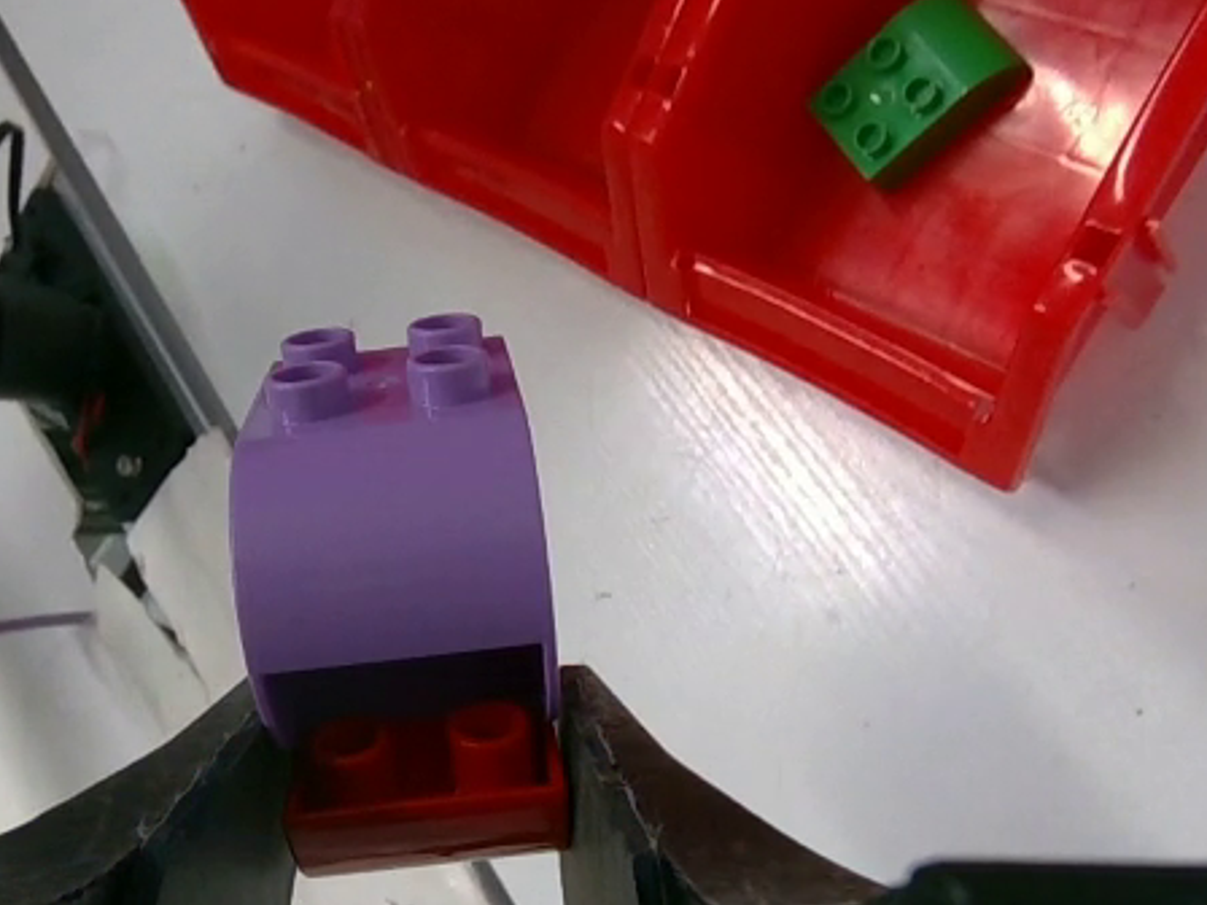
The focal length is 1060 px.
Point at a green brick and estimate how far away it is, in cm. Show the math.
Pixel: (914, 84)
Edges: (874, 35), (956, 135)
Size in the image = √((956 − 874)² + (135 − 35)²) = 129 px
Physical size ≈ 3.5 cm
Distance from the camera = focal length × physical size ÷ size in the image = 1060 × 3.5 ÷ 129 = 28.8 cm
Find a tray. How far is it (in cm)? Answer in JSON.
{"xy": [478, 71], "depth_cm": 37.1}
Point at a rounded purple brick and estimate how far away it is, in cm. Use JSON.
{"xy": [397, 515], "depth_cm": 10.8}
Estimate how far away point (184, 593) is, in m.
0.526
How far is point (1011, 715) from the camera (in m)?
0.292
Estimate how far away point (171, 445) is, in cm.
52.1
